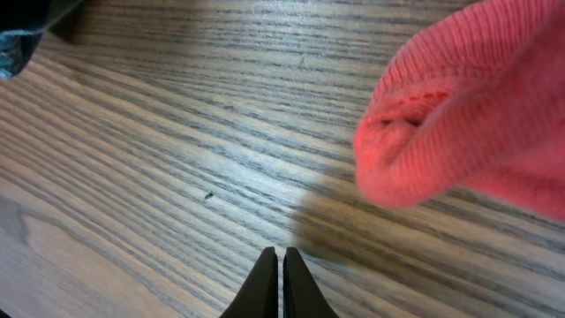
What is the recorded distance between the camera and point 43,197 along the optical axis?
0.564 feet

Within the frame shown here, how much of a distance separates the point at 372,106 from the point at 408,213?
0.033 meters

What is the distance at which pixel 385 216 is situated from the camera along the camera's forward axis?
0.085m

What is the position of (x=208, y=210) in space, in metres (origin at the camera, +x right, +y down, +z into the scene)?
(-0.030, 0.020, 0.116)

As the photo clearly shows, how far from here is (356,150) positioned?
0.081m

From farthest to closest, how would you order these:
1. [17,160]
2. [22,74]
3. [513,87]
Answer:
[17,160] → [22,74] → [513,87]

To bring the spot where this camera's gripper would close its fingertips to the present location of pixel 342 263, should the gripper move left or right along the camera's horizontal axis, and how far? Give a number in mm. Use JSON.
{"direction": "right", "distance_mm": 21}

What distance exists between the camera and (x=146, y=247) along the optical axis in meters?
0.144

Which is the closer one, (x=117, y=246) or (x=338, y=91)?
(x=338, y=91)

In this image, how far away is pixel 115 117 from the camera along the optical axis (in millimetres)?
120

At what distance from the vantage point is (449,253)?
0.081m

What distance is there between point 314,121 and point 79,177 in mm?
133

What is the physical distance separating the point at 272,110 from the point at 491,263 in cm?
7.5

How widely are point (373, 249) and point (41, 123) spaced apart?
6.62 inches

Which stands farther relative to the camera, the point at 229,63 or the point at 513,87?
the point at 229,63

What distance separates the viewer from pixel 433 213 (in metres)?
0.079

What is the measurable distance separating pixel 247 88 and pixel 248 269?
74 millimetres

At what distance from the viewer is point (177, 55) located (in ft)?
0.316

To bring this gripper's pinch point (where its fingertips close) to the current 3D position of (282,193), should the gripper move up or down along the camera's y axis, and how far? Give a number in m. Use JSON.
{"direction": "up", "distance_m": 0.023}

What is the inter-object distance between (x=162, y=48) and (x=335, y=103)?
0.063 metres

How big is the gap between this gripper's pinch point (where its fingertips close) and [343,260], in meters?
0.022

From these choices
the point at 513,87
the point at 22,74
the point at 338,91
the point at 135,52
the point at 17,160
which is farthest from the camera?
the point at 17,160

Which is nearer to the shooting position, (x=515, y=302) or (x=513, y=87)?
(x=513, y=87)

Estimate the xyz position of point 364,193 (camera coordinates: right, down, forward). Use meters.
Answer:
(0.024, 0.010, 0.084)

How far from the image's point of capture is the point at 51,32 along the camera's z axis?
0.387 ft

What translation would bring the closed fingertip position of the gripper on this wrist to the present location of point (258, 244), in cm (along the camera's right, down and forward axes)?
(-0.9, -0.1, 1.6)

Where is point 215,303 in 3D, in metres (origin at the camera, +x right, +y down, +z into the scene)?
(-0.032, 0.068, 0.136)
